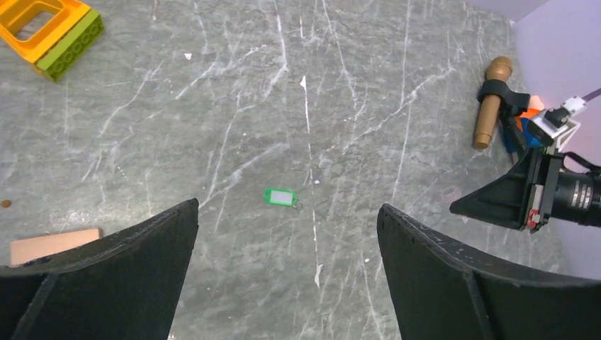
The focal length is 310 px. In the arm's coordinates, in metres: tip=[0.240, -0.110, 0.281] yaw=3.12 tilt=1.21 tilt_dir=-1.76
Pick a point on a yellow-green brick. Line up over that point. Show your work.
Yellow-green brick: at (53, 32)
Spot straight below the gripper: (207, 240)
Offset right in the picture ≈ -0.197 m
Offset up in the picture ≈ 0.219 m
Picture right, in the arm's axes = (cos(yaw), sin(yaw)) = (cos(3.12), sin(3.12)) = (-1.000, 0.022)
Picture up, in the arm's axes = (-sin(yaw), cos(yaw)) = (-0.022, -1.000)
Move = offset right × picture right + offset up × picture up = -0.197 × (-1.000, 0.022) + 0.219 × (-0.022, -1.000) = (0.192, -0.223) m
Target = tip + move = (0.240, -0.110) + (0.192, -0.223) = (0.432, -0.333) m
Distance to move = √(0.192² + (-0.223)²) = 0.294 m
Already lined up (within 0.02 m)? 0.294 ≥ 0.02, so no
